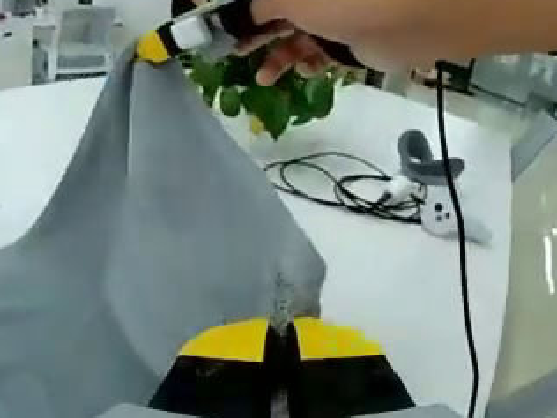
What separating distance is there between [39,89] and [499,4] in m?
1.097

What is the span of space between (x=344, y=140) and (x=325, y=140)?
61 millimetres

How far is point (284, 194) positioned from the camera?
632mm

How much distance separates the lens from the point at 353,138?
0.964 metres

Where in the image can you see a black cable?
(335,184)

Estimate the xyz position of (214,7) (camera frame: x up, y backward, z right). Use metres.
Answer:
(0.133, -0.222, -0.045)

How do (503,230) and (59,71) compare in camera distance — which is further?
(59,71)

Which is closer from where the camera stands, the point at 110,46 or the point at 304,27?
the point at 304,27

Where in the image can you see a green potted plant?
[267,94]

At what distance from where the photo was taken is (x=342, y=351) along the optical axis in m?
0.094

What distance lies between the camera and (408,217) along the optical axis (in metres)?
0.622

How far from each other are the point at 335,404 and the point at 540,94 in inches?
253.75

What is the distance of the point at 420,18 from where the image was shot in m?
0.161

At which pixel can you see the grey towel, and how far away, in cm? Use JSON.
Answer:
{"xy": [44, 357], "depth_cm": 26.9}

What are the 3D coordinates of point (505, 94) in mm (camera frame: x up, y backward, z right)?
(1718, -4984, 3634)

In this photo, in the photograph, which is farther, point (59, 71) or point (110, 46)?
point (110, 46)

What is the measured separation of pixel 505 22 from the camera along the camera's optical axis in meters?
0.139

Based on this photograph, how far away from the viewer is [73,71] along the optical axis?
7.452ft

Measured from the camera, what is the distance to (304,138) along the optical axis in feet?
2.916

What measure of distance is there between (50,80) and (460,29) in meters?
2.777
